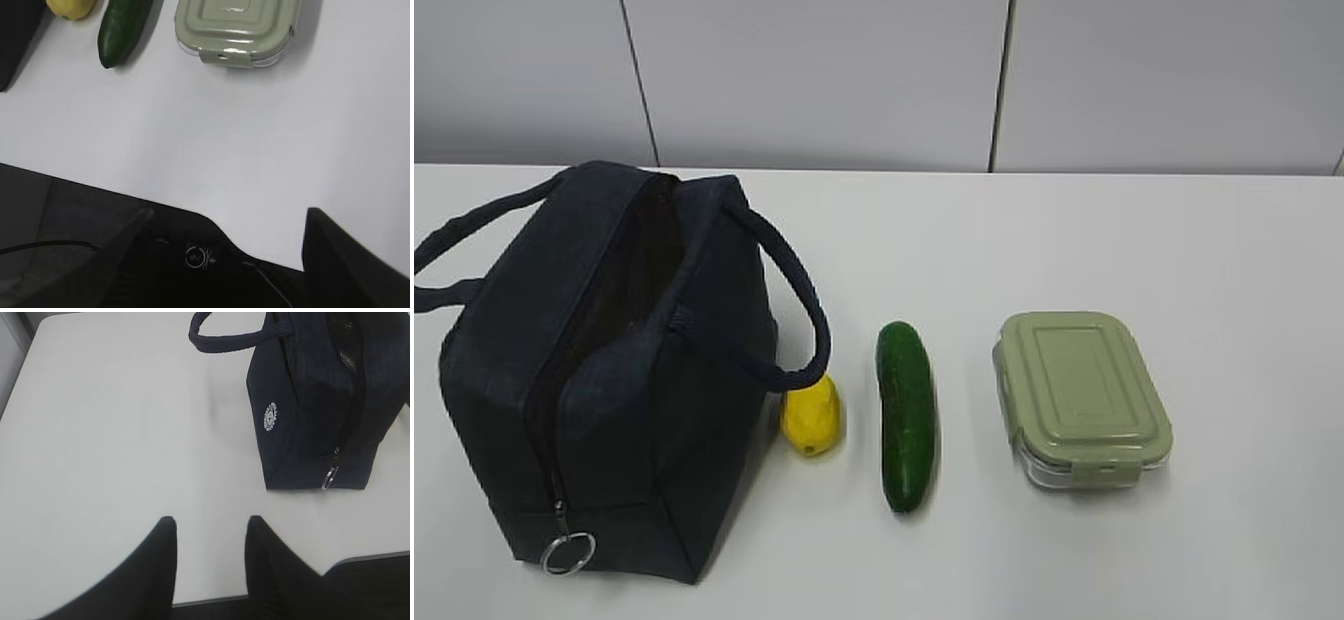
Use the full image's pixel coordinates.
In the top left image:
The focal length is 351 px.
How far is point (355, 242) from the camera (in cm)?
9.4
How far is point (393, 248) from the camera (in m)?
0.29
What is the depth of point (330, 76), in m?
0.32
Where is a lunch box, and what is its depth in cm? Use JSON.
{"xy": [233, 28], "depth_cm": 28.7}
